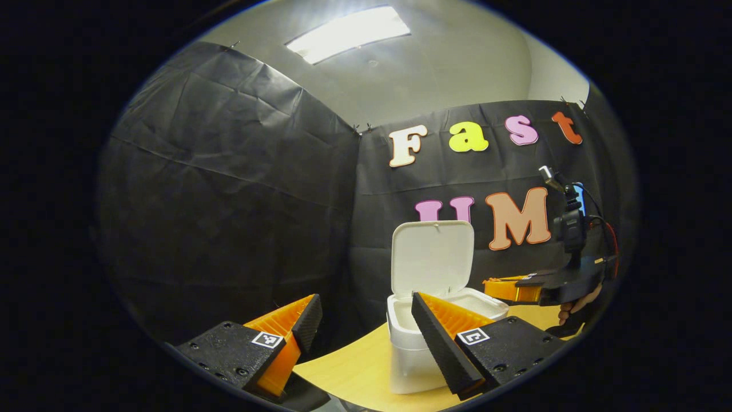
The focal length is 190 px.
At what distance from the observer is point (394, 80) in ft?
5.41

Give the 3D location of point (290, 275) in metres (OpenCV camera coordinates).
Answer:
(-0.290, 0.296, 0.611)

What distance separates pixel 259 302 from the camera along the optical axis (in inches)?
18.20

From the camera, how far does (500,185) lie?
0.70 meters

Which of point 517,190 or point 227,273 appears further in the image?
point 517,190

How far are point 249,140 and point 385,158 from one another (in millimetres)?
840

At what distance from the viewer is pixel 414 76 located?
1553 millimetres

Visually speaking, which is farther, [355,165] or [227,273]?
[355,165]

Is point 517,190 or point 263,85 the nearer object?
point 263,85

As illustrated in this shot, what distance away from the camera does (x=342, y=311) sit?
3.042ft

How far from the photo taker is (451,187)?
85.7 cm

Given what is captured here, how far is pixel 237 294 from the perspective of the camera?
39.7cm

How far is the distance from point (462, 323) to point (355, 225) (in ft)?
3.53

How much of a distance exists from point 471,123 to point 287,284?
130.5 cm

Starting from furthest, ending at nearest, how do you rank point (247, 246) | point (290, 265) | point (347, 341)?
point (347, 341) → point (290, 265) → point (247, 246)

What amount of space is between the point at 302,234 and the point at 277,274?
21.5 centimetres

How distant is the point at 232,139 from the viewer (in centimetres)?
41.8

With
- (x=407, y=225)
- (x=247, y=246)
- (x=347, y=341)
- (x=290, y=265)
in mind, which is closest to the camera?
(x=407, y=225)

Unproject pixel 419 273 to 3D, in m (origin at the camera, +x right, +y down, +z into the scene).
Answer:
(0.116, 0.160, 0.356)

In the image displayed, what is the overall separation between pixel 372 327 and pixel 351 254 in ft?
1.95

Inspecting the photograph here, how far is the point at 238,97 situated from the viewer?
0.40 m

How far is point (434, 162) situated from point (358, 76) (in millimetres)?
1722

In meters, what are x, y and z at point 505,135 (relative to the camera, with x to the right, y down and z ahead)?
(0.761, -0.443, 0.690)
